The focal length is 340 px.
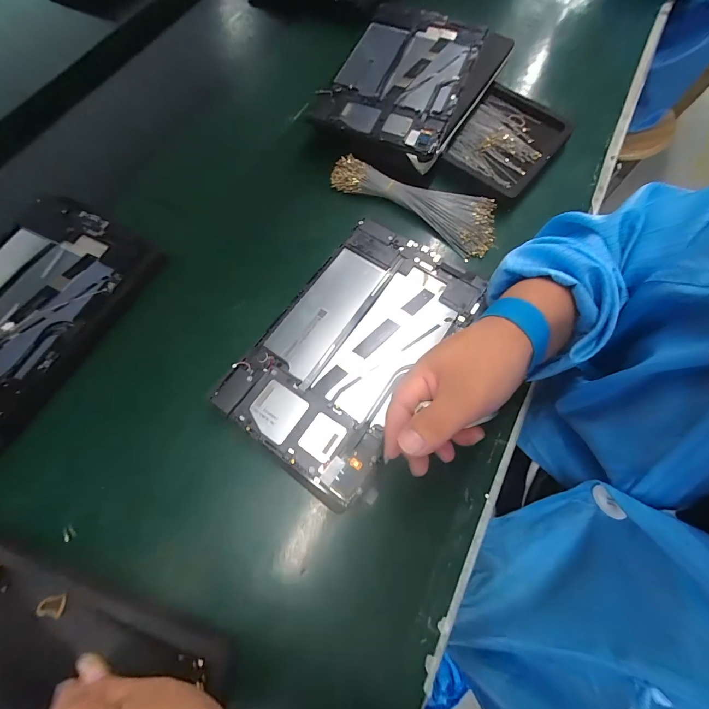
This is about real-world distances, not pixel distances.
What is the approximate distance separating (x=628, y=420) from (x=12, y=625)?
0.44m

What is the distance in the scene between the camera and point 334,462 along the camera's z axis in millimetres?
271

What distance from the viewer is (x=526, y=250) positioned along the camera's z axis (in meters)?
0.24

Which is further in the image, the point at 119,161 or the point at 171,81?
the point at 171,81

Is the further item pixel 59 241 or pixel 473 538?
pixel 59 241

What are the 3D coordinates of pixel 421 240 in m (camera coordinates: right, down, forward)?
(0.077, -0.131, 0.388)

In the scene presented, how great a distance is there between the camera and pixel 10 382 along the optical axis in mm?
304

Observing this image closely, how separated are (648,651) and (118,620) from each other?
1.060 feet

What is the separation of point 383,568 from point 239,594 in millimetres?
116

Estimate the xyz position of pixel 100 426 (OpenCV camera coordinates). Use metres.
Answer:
(-0.235, 0.066, 0.312)

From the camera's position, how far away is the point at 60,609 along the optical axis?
9.71 inches

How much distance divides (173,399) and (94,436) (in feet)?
0.23

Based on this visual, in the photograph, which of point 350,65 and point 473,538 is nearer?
point 473,538

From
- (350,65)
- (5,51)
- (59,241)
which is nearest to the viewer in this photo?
(59,241)

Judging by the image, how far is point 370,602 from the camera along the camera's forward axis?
0.859ft

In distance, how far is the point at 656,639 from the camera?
5.98 inches

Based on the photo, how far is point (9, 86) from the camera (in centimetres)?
83.5

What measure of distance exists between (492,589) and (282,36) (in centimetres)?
80.2

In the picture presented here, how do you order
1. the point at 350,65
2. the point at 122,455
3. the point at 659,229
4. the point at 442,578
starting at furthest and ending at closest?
the point at 350,65 → the point at 122,455 → the point at 442,578 → the point at 659,229

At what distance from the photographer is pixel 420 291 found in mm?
328

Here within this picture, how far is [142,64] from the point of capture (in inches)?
20.75

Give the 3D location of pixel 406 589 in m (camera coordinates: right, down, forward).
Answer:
(0.041, 0.183, 0.264)

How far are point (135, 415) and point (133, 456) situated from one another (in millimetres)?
39
